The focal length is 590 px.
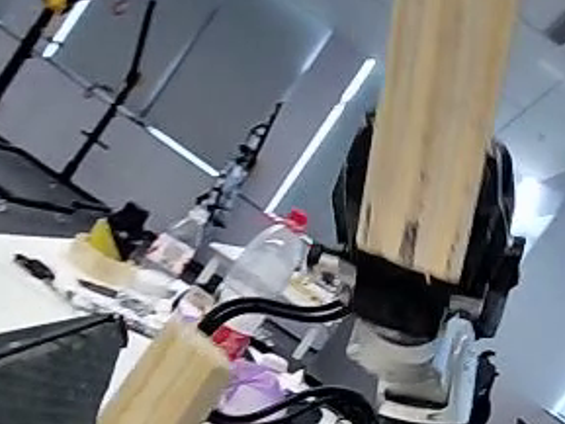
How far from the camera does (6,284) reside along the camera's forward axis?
92.5 centimetres

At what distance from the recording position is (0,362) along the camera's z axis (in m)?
0.07

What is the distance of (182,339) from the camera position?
0.532 ft

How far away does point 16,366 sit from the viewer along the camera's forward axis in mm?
74

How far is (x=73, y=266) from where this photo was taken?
112.9 centimetres

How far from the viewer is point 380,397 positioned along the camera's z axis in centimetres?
34.2
